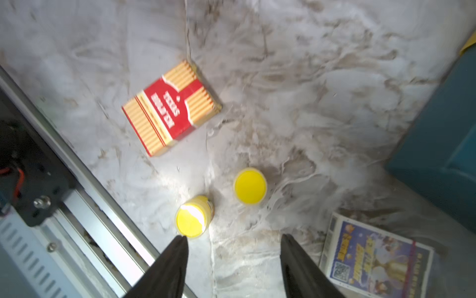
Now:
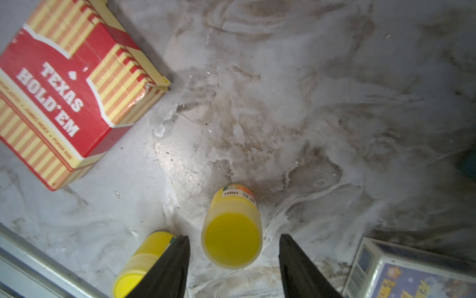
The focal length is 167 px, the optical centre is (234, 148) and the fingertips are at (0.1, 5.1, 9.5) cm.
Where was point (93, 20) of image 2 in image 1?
[194, 76]
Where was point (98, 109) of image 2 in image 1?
[187, 115]
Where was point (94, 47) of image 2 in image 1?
[192, 87]
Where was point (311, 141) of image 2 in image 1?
[297, 145]
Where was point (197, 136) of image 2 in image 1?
[231, 138]
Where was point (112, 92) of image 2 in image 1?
[196, 107]
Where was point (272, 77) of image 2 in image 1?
[275, 110]
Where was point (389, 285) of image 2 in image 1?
[347, 238]
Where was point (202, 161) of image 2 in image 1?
[233, 152]
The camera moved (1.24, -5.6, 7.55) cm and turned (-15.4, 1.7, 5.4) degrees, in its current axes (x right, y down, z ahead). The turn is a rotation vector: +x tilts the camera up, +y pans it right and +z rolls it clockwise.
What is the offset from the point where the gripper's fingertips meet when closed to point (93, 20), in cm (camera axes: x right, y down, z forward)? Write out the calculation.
Same point in image 1: (194, 76)
Lens distortion: small
With the camera's turn undone = (194, 76) rotated by (15.4, -1.7, -5.4) degrees = (171, 19)
Shift in x = 171 - 93 = 78 px
Pixels from centre = 171 - 234 = -63 px
Depth = (focal length × move right - pixels from centre × move ahead) / shift = (167 × 1.24 - (-63) × 7.55) / 78 = (207.08 - (-475.65)) / 78 = 682.73 / 78 = 8.8 cm
Right of the camera ≈ -7.4 cm
Down from the camera ≈ -6.2 cm
From the fingertips = (right, down, depth) - fingertips = (-7.4, -6.2, 8.8) - (0.1, 5.1, 9.5) = (-7.5, -11.3, -0.7) cm
Between the fingers? no
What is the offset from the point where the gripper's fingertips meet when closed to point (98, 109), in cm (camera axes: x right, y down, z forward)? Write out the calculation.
Same point in image 1: (187, 115)
Lens distortion: small
With the camera's turn undone = (187, 115) rotated by (15.4, -1.7, -5.4) degrees = (171, 69)
Shift in x = 171 - 98 = 73 px
Pixels from centre = 171 - 234 = -63 px
Depth = (focal length × move right - pixels from centre × move ahead) / shift = (167 × 1.24 - (-63) × 7.55) / 73 = (207.08 - (-475.65)) / 73 = 682.73 / 73 = 9.4 cm
Right of the camera ≈ -7.6 cm
Down from the camera ≈ -2.0 cm
From the fingertips = (right, down, depth) - fingertips = (-7.6, -2.0, 9.4) - (0.1, 5.1, 9.5) = (-7.7, -7.1, -0.1) cm
Between the fingers? no
